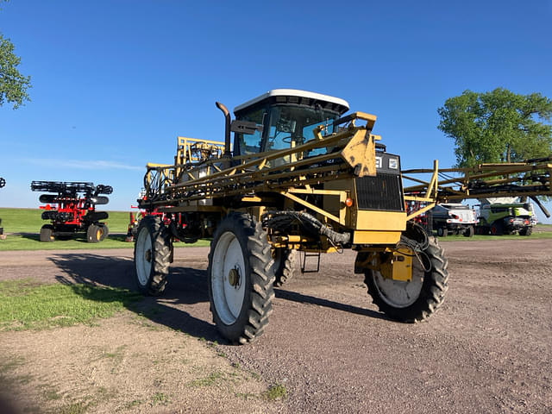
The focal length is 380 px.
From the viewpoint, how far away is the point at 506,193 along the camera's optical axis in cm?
489

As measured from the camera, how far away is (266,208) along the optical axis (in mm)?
5582

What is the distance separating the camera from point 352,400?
118 inches

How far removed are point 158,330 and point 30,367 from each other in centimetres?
150

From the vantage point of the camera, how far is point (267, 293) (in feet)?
13.6

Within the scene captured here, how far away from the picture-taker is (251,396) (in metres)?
3.03

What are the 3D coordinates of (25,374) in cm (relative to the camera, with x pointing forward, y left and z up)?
(337, 220, -148)

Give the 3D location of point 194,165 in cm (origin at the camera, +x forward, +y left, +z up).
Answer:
(668, 142, 73)

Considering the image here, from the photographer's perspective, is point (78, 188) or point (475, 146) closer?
point (78, 188)

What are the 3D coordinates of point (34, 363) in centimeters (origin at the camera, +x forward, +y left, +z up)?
(363, 229, -148)

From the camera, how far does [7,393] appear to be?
2990 millimetres

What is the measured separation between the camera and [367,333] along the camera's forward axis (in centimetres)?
484

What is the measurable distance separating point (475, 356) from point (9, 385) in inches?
172

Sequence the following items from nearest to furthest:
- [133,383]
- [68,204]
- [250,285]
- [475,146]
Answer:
[133,383]
[250,285]
[68,204]
[475,146]

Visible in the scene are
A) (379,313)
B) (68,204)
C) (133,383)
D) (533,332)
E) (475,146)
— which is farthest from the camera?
(475,146)

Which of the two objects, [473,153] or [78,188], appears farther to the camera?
[473,153]

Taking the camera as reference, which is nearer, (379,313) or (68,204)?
(379,313)

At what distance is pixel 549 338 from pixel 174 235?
609 cm

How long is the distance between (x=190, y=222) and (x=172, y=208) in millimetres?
461

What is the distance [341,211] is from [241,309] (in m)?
1.65

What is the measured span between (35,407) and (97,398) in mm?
402

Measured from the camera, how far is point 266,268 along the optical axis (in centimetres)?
417

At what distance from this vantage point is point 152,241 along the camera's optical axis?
23.3 feet
